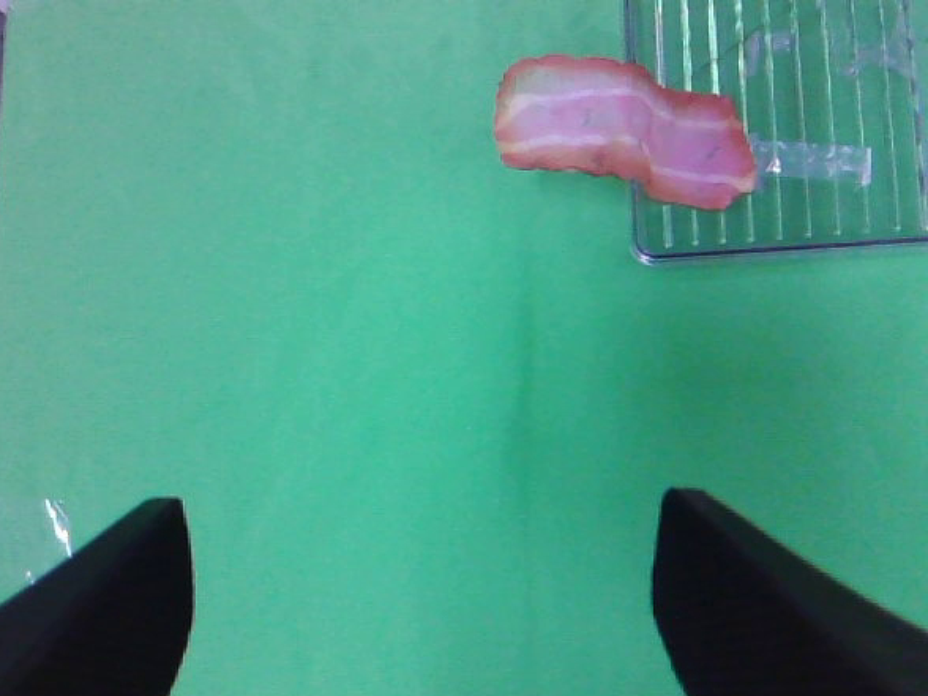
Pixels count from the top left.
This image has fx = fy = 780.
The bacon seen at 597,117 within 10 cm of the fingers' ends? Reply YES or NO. NO
